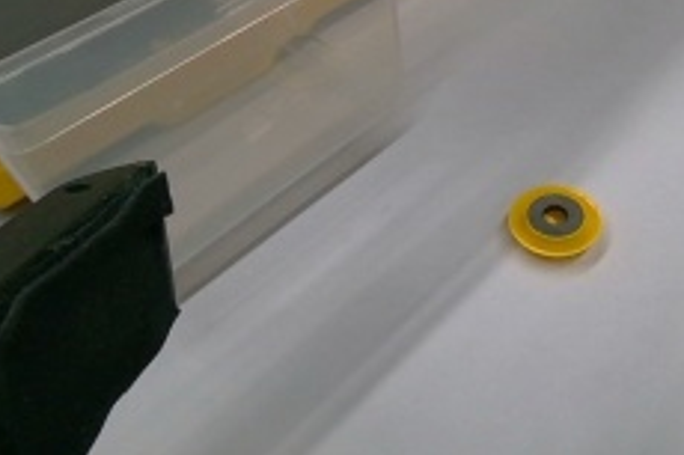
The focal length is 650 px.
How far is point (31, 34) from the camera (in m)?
0.19
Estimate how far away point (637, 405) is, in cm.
16.9
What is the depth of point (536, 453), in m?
0.16
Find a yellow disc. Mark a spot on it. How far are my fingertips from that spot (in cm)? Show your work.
Where the fingertips would meet: pixel (497, 193), depth ~ 11.2 cm
Yellow disc: pixel (557, 218), depth ~ 21.1 cm
Forward = object depth - fingertip depth = 21.1 - 11.2 = 9.9 cm
Right of the fingertips ~ 2.8 cm
Down from the fingertips ~ 1.0 cm
Straight-line distance = sqrt(forward**2 + right**2 + down**2) = sqrt(9.9**2 + 2.8**2 + 1.0**2) = 10.3 cm
